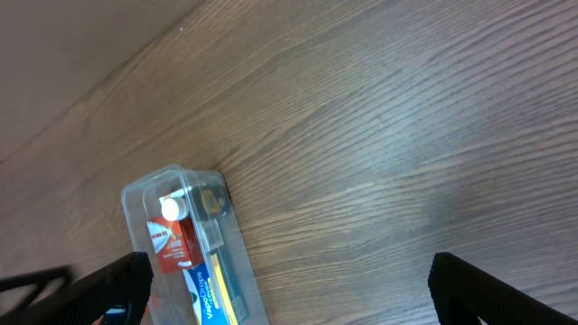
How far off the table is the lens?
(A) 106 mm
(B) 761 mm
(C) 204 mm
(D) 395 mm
(D) 395 mm
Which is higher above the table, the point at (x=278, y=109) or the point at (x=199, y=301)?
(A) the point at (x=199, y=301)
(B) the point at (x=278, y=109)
(A) the point at (x=199, y=301)
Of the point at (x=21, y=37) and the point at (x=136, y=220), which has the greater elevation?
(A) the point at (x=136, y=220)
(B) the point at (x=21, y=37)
(B) the point at (x=21, y=37)
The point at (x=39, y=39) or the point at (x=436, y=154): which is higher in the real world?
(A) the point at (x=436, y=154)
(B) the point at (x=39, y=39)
(B) the point at (x=39, y=39)
